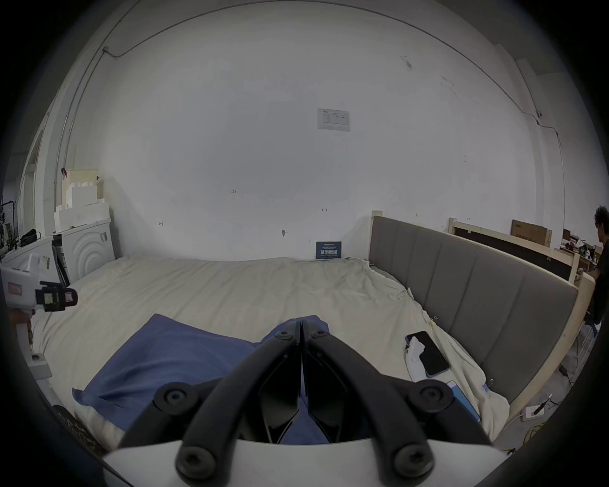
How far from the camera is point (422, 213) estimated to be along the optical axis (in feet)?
3.972

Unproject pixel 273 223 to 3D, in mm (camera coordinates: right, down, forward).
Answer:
(-207, -134, 1168)

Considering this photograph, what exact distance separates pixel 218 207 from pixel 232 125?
58.1 centimetres

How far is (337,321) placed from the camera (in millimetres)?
547

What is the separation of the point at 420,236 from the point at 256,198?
0.961m

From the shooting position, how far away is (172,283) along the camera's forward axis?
0.737m

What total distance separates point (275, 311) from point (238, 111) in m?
1.252

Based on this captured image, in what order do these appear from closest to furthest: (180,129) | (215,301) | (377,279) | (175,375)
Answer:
(175,375) → (215,301) → (377,279) → (180,129)

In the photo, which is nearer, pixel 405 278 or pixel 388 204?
pixel 405 278

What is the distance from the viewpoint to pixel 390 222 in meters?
0.873

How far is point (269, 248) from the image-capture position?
3.950 feet

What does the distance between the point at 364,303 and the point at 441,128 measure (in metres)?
1.577

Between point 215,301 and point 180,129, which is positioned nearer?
point 215,301

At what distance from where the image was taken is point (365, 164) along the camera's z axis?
110.7cm

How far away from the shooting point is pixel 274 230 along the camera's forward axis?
1178 mm

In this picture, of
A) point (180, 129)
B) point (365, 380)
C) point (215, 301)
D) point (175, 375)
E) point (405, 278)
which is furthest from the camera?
point (180, 129)

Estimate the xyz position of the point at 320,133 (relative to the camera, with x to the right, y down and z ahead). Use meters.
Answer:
(0.106, -0.727, 1.043)

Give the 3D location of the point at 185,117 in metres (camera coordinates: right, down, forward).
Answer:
(-0.886, -0.940, 0.928)

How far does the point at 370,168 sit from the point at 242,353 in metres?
1.241

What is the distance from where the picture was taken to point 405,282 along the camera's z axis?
2.245 ft

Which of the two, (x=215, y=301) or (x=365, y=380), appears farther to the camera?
(x=215, y=301)

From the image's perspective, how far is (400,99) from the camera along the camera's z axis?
974mm

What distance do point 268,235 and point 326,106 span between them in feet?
3.234
